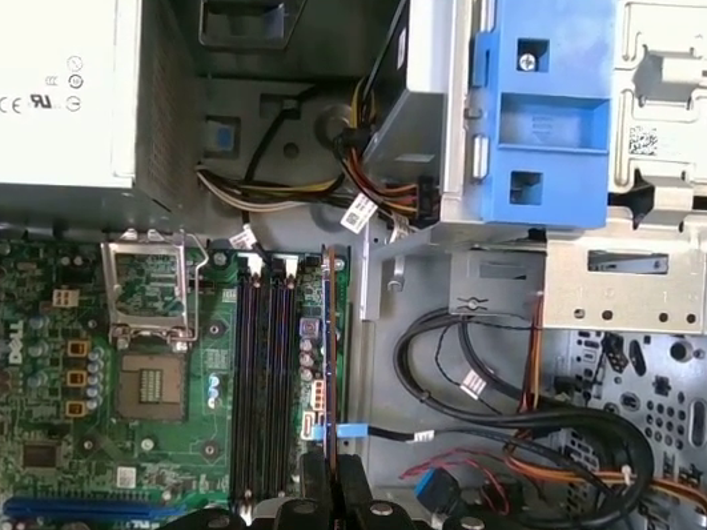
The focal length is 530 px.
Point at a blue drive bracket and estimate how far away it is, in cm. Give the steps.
Position in the image: (541, 103)
Edge pixels: (470, 99), (609, 106)
Size in the image = sqrt((609 - 470)^2 + (106 - 99)^2) = 139 px
Real size ≈ 4.5 cm
Depth = focal length * real size / size in the image = 530 * 4.5 / 139 = 17.2 cm
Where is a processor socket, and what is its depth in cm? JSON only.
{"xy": [152, 382], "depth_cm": 32.3}
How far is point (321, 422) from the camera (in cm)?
32.1
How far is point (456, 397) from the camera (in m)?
0.34
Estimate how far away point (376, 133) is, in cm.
24.7
